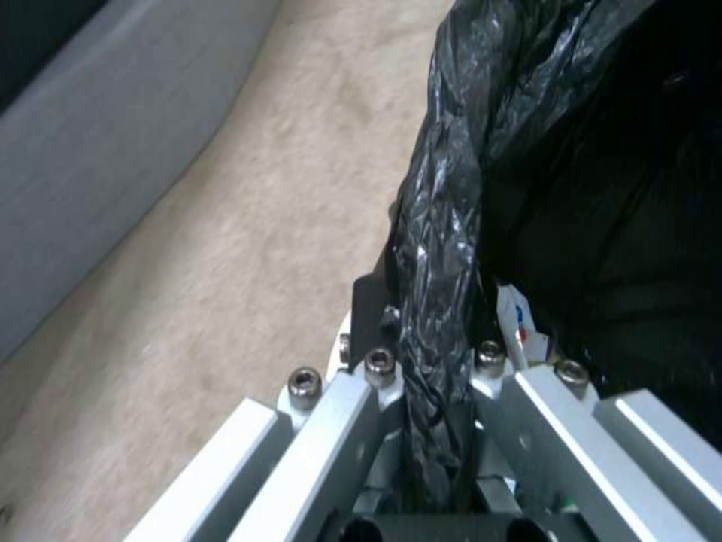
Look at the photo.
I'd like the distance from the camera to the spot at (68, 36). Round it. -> About 39 cm
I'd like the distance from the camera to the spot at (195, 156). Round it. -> About 56 cm
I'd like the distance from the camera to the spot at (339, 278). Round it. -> About 45 cm
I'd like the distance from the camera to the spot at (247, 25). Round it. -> About 62 cm
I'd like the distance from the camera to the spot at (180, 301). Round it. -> About 46 cm
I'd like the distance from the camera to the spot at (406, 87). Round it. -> About 58 cm
